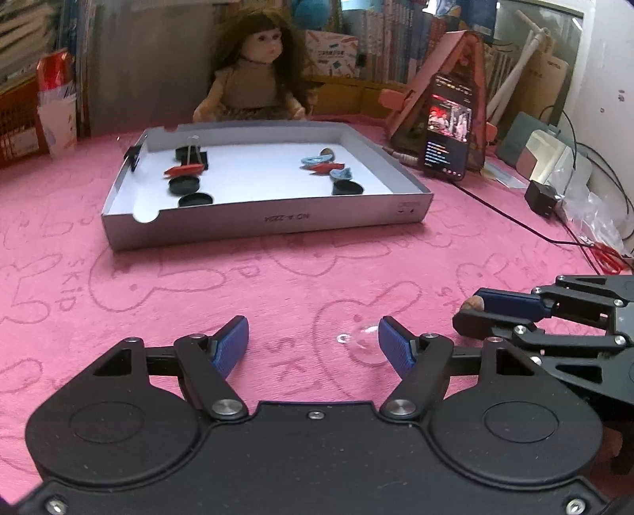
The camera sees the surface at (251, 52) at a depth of 378 millimeters.
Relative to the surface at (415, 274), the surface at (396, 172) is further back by 97 millimeters.
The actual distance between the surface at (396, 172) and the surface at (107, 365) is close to 334 millimeters.
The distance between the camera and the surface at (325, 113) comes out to 573 millimeters.
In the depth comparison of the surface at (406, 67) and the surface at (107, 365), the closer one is the surface at (107, 365).
